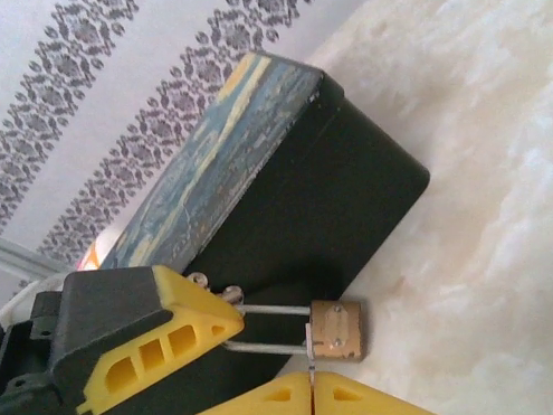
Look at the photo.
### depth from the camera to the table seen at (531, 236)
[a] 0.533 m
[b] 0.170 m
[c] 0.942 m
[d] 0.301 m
[b] 0.170 m

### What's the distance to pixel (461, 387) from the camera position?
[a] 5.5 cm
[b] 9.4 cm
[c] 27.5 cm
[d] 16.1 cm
[d] 16.1 cm

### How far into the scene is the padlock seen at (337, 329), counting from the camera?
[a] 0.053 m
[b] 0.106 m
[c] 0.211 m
[c] 0.211 m

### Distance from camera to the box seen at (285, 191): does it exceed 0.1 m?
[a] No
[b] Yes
[b] Yes

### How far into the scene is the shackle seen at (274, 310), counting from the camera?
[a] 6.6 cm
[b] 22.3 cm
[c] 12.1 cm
[b] 22.3 cm

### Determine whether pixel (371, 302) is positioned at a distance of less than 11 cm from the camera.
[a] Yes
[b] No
[b] No

